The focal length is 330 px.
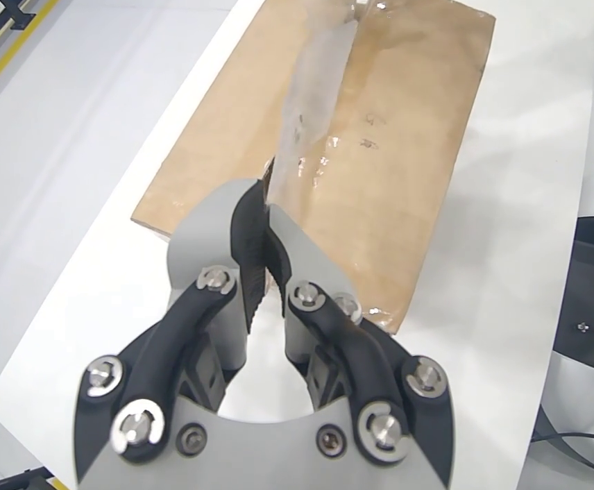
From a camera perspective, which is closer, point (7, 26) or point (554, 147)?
point (554, 147)

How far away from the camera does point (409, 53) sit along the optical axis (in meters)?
0.283

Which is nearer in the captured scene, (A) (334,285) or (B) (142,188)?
(A) (334,285)

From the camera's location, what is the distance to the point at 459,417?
1.173 feet

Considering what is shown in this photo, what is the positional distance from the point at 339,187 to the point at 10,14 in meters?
2.462

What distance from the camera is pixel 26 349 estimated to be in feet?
1.399

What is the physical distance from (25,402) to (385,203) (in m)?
0.505

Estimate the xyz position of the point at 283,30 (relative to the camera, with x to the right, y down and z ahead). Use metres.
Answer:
(-0.012, -0.214, 0.307)

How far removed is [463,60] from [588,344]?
690 millimetres

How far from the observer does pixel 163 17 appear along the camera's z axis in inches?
57.88

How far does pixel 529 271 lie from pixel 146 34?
1805 millimetres

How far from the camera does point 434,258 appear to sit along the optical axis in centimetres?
40.1

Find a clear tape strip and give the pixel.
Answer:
[319,77]

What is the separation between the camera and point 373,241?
0.794ft

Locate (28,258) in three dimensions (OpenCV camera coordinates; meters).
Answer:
(-1.031, 0.061, 1.162)

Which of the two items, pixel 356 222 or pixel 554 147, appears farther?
pixel 554 147

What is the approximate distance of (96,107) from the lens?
4.435 feet

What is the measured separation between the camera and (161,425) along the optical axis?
0.195 feet
